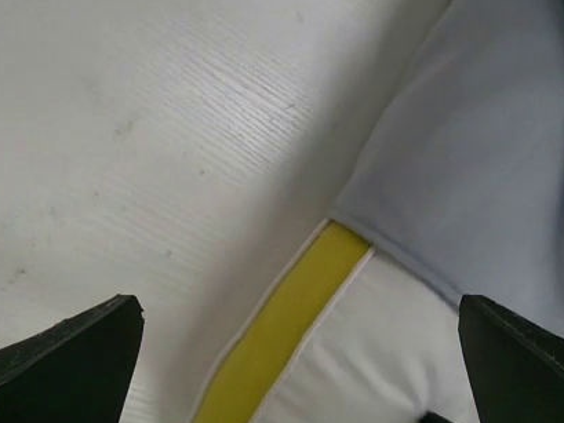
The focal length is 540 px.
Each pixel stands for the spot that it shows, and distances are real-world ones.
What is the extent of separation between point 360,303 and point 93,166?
0.458ft

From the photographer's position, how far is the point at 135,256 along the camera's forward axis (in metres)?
0.273

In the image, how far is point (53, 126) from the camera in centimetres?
25.1

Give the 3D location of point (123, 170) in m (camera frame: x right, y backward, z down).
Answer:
(-0.076, -0.265, -0.019)

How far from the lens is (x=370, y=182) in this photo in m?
0.262

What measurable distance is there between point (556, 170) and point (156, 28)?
0.208 meters

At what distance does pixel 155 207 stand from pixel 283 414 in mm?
118

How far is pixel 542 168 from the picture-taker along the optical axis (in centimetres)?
26.4

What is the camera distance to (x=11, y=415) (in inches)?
3.58

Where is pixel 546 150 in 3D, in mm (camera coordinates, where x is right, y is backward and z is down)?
(133, -263, -30)

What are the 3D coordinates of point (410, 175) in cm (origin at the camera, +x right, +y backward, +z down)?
(6.1, -25.5, -1.7)

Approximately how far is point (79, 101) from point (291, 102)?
0.106m

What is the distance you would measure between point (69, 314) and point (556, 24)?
277 millimetres

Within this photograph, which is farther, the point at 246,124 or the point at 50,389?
the point at 246,124

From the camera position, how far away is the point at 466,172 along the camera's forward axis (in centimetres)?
25.4

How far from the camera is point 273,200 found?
0.977 ft

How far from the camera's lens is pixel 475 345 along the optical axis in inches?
5.16

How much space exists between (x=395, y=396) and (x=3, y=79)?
222 millimetres

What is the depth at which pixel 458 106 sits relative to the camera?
25.8cm

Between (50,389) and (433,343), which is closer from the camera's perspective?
(50,389)

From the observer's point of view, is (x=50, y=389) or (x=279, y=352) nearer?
(x=50, y=389)
